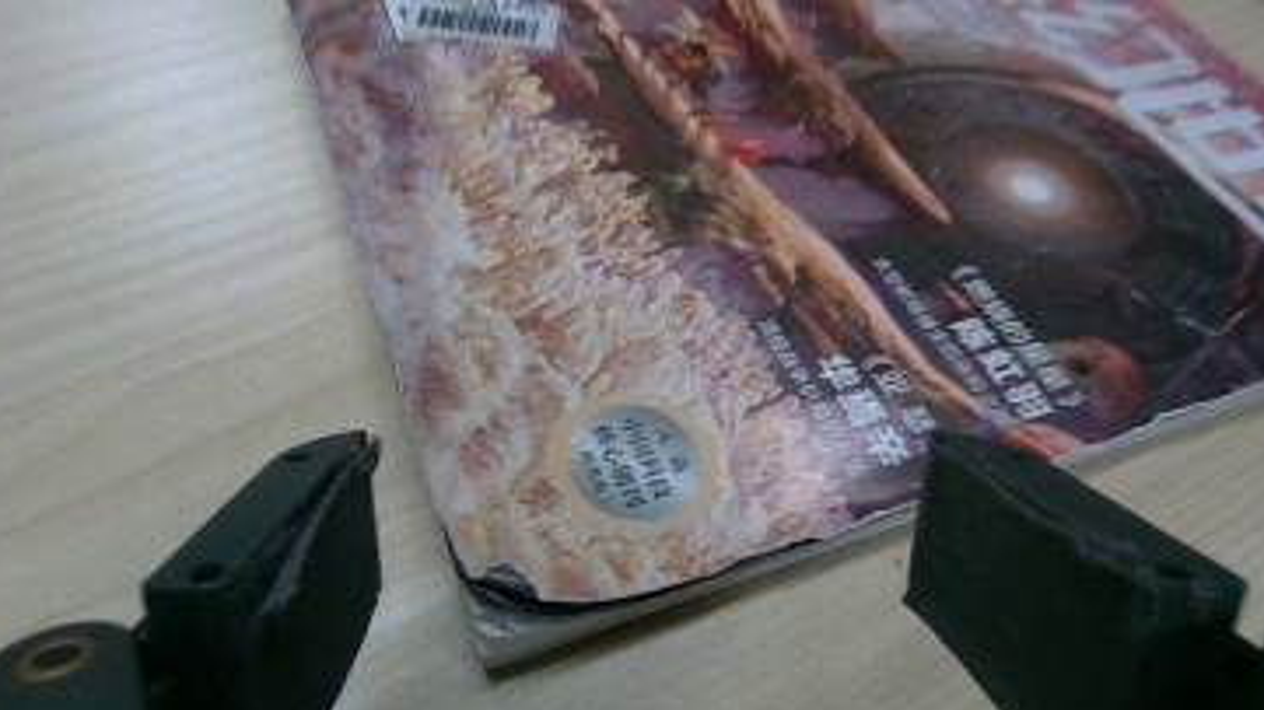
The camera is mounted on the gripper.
Input: Edge to edge, how wide is the round silver sticker?
Output: 2.3 centimeters
Input: Give the depth of the magazine relative to the camera.
A. 8.2 centimeters
B. 4.0 centimeters
C. 2.0 centimeters
D. 16.9 centimeters
Output: D. 16.9 centimeters
